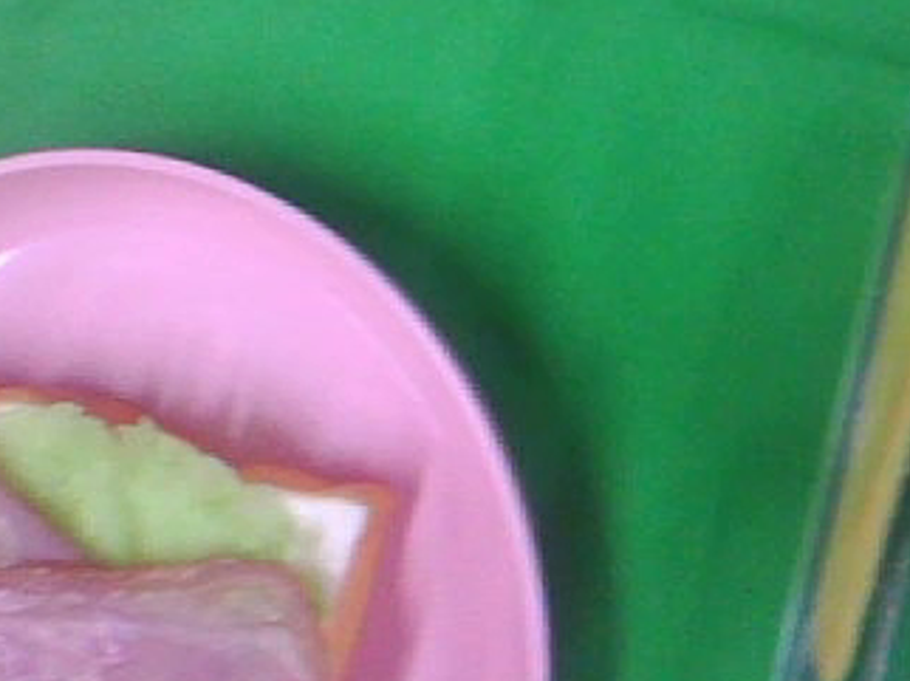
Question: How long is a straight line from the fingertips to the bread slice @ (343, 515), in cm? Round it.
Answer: ~17 cm

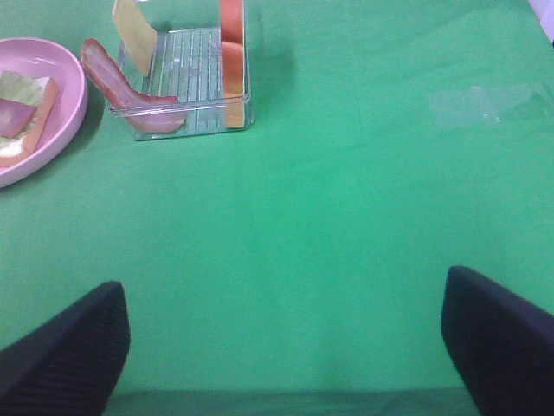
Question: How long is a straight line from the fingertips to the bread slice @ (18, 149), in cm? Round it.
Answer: ~38 cm

